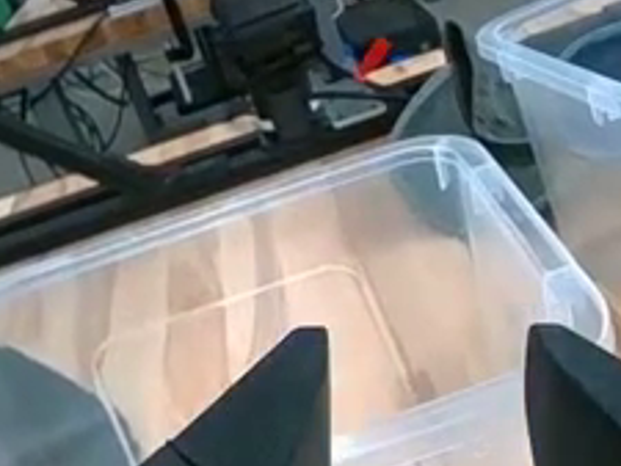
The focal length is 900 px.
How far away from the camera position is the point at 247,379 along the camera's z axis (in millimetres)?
92

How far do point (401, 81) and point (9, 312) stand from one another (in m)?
0.54

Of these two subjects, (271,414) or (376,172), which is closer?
(271,414)

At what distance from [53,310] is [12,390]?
4.2cm

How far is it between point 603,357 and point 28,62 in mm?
1778

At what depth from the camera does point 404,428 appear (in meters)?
0.24

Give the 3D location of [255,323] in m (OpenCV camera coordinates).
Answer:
(-0.025, 0.041, 0.414)

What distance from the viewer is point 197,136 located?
0.92 m

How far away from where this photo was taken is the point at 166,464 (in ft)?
0.24

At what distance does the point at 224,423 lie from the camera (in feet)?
0.27

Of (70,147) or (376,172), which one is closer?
(376,172)

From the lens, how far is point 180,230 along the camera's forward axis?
39.1 cm

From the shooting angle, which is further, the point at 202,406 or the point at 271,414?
the point at 202,406

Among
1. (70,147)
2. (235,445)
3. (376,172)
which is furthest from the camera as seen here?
(70,147)

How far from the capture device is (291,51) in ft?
2.53

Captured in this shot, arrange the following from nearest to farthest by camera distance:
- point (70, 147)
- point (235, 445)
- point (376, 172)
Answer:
point (235, 445)
point (376, 172)
point (70, 147)

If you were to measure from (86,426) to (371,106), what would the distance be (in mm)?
461

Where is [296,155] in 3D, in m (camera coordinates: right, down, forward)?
(-0.011, -0.069, 0.807)

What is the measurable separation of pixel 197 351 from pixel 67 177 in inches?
21.35

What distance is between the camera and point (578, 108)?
1.316ft

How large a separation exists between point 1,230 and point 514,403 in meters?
0.70

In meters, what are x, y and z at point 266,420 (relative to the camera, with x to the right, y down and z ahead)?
(-0.004, 0.017, 0.081)

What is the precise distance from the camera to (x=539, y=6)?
506mm
